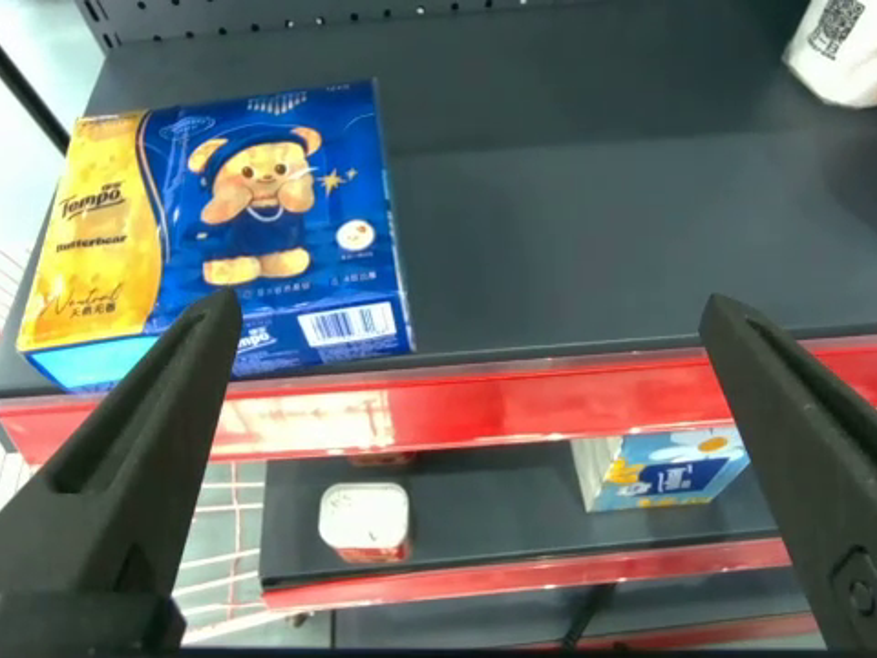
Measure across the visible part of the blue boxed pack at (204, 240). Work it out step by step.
Real size ≈ 15.8 cm
Opposite edges: (39, 262), (389, 217)
Size in the image = sqrt((389 - 39)^2 + (262 - 217)^2) = 353 px
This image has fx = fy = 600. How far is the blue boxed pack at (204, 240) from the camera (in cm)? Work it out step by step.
Depth = focal length * real size / size in the image = 600 * 15.8 / 353 = 26.9 cm
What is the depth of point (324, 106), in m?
0.305
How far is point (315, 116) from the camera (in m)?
0.302
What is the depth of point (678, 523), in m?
0.647
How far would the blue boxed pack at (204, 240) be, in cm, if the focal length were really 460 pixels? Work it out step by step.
Depth = focal length * real size / size in the image = 460 * 15.8 / 353 = 20.6 cm
